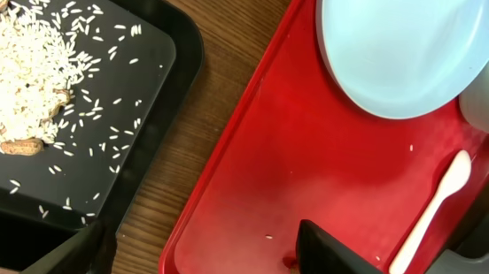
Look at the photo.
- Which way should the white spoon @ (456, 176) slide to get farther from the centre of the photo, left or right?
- Right
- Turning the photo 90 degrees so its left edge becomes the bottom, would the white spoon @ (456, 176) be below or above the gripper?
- Above
